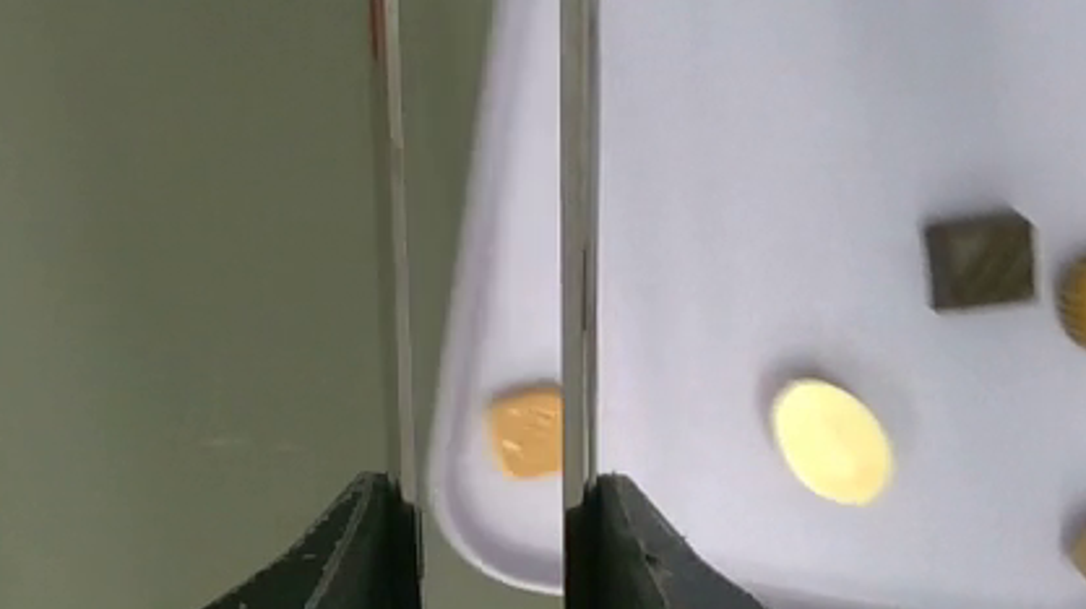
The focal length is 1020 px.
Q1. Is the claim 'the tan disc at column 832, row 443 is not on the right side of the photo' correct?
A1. no

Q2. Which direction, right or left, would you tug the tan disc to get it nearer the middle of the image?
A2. left

